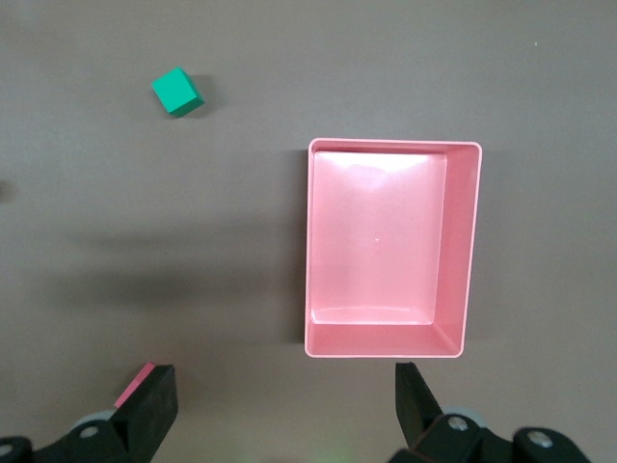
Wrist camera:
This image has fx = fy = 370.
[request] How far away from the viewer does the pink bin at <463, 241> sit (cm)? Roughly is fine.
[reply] 56 cm
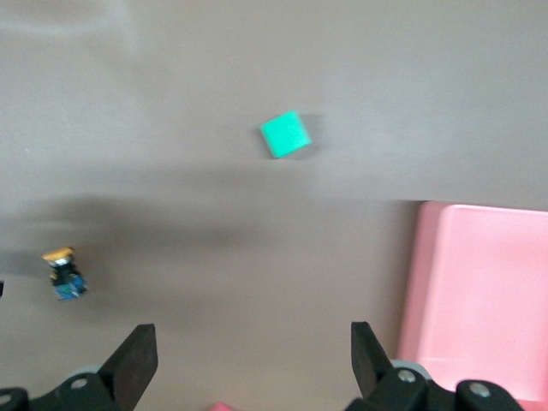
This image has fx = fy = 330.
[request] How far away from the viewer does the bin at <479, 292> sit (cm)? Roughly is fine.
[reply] 50 cm
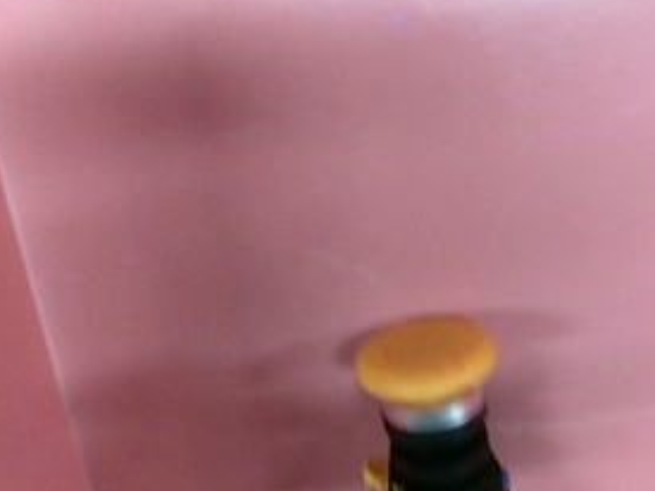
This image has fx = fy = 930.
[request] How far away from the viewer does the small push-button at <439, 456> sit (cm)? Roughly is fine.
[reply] 25 cm
